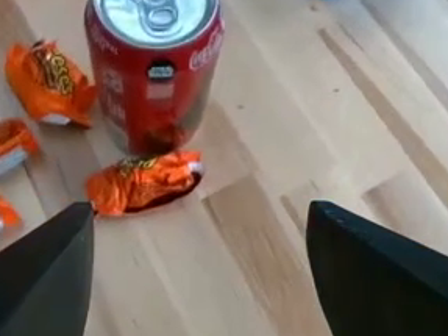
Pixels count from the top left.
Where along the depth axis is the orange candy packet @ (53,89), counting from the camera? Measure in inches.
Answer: 12.2 in.
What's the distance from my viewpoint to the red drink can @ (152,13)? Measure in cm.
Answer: 21.8 cm.
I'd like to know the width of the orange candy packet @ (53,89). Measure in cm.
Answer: 4.1 cm.
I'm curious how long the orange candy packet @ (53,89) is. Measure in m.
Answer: 0.072 m.
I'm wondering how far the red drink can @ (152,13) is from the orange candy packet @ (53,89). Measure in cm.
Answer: 11.3 cm.
